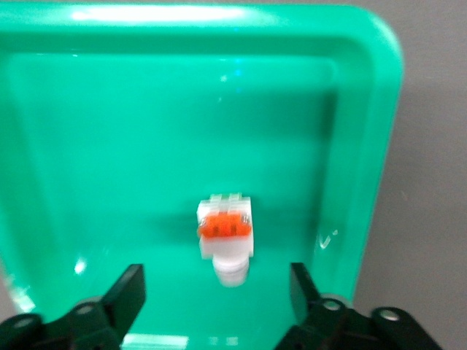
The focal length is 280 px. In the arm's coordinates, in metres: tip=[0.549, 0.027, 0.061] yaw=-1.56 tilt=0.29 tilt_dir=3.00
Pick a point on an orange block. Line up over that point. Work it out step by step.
Orange block: pixel (226, 233)
Where the gripper would land: (223, 246)
Error right in the image ≈ 0.003 m
Error up in the image ≈ 0.011 m
Image right, in the arm's axes = (cos(yaw), sin(yaw)) = (cos(-1.56), sin(-1.56)) = (0.011, -1.000)
Image up, in the arm's axes = (-sin(yaw), cos(yaw)) = (1.000, 0.011)
Move = error right × image right + error up × image up = 0.003 × (0.011, -1.000) + 0.011 × (1.000, 0.011) = (0.011, -0.003) m
Target = tip + move = (0.549, 0.027) + (0.011, -0.003) = (0.560, 0.024) m
Distance to move = √(0.011² + (-0.003)²) = 0.011 m
Lined up before moving (within 0.02 m)? 0.011 < 0.02, so yes
